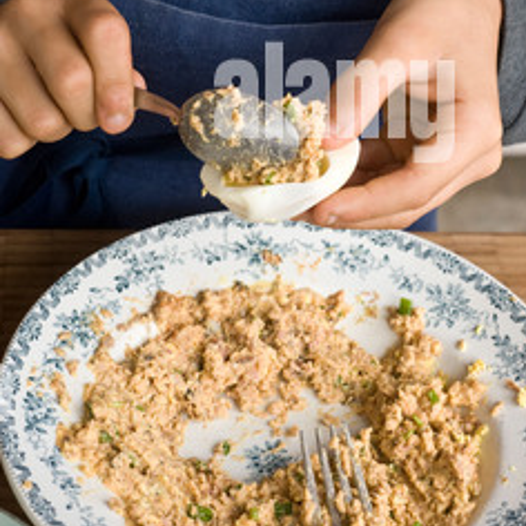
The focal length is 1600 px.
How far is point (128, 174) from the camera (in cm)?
84.9
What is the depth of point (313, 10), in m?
0.815
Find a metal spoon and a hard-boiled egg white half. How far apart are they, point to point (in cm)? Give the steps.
Metal spoon: pixel (228, 128), depth ≈ 69.1 cm
Hard-boiled egg white half: pixel (284, 192), depth ≈ 70.8 cm
Gap in the image plane ≈ 3.7 cm
Depth gap = 70.8 - 69.1 = 1.7 cm
Straight-line distance = √(gap in the image plane² + depth gap²) = √(3.7² + 1.7²) = 4.1 cm
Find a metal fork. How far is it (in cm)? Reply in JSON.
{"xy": [330, 491], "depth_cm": 66.9}
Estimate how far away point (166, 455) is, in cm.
69.8
